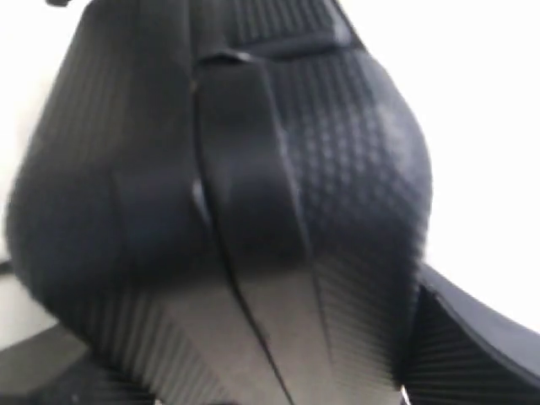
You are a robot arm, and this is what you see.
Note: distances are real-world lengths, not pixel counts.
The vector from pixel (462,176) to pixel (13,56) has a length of 423 millimeters.
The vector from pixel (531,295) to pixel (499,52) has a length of 241 millimeters.
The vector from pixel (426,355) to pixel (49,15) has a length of 367 millimeters.
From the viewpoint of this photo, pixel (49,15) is 336 millimeters away.
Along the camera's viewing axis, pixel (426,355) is 88 millimeters out.
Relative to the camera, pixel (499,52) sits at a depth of 415 millimeters.
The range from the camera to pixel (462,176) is 449 millimeters.
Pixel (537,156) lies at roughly 403 millimeters from the camera.
